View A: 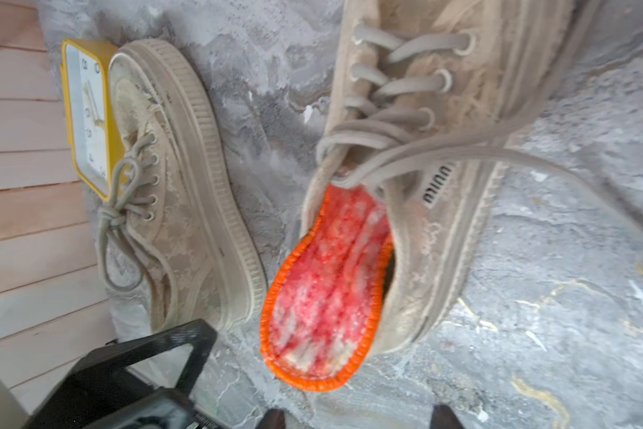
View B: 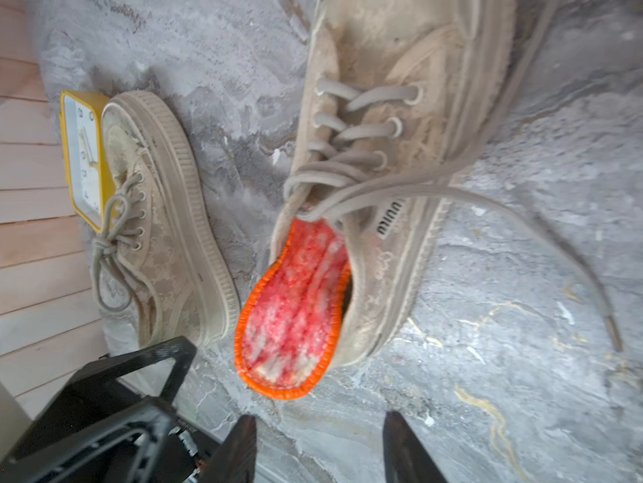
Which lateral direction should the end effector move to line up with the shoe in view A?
left
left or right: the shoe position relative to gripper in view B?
left
